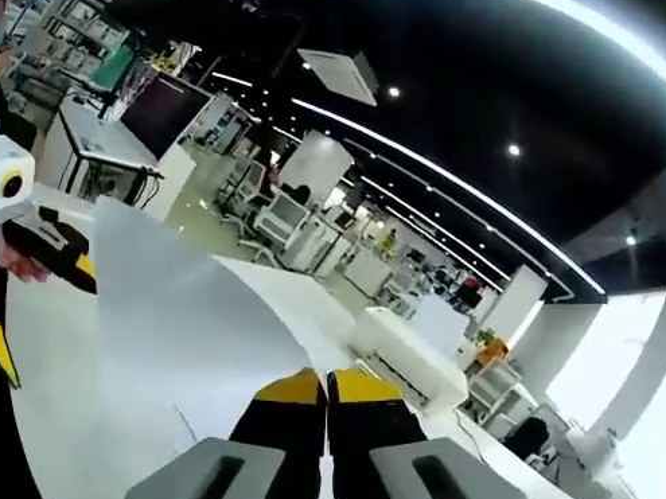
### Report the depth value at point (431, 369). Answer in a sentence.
From the viewpoint of this photo, point (431, 369) is 74.8 centimeters away.

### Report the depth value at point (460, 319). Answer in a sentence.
From the viewpoint of this photo, point (460, 319) is 101.4 centimeters away.

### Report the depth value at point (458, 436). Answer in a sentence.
From the viewpoint of this photo, point (458, 436) is 71.3 centimeters away.

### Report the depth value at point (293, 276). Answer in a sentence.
From the viewpoint of this photo, point (293, 276) is 117.5 centimeters away.

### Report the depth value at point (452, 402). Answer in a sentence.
From the viewpoint of this photo, point (452, 402) is 68.6 centimeters away.

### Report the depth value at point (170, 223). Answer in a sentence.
From the viewpoint of this photo, point (170, 223) is 260.2 centimeters away.

